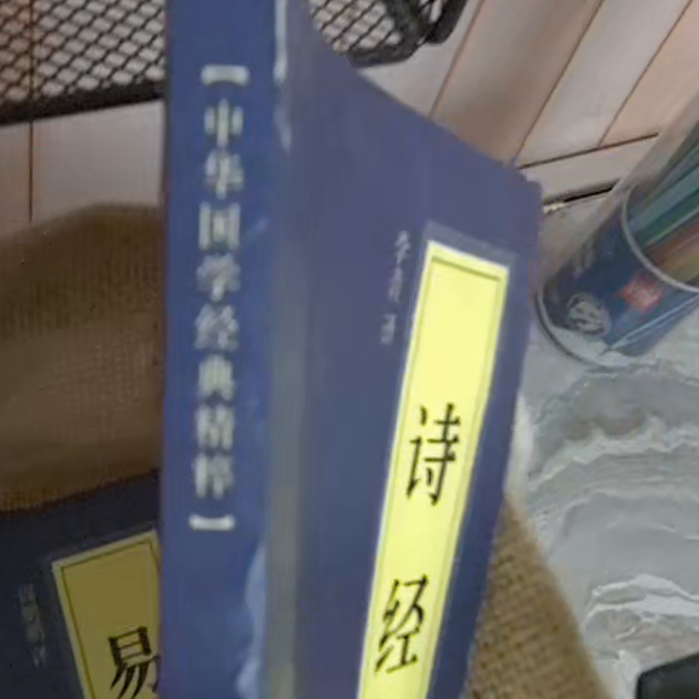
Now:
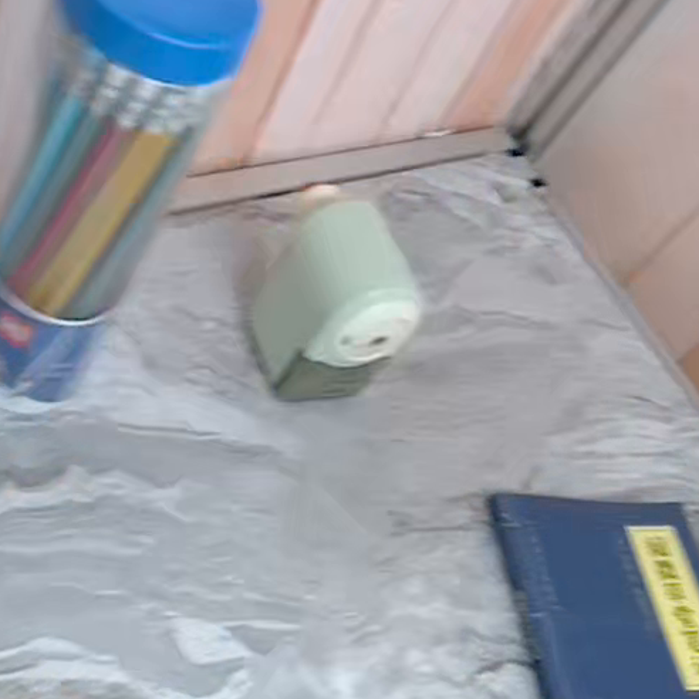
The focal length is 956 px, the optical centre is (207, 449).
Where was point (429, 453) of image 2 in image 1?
out of view
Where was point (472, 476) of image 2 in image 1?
out of view
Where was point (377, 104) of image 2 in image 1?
out of view
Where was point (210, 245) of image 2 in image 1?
out of view
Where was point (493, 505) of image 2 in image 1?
out of view
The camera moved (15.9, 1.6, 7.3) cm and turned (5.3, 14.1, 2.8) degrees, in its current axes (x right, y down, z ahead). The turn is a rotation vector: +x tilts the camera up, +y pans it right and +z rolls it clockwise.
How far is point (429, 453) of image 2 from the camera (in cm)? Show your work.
Match in image 1: out of view, so can't triangulate
Estimated depth ≈ 52.3 cm
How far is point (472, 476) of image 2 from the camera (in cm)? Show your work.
Match in image 1: out of view, so can't triangulate
Estimated depth ≈ 52.8 cm
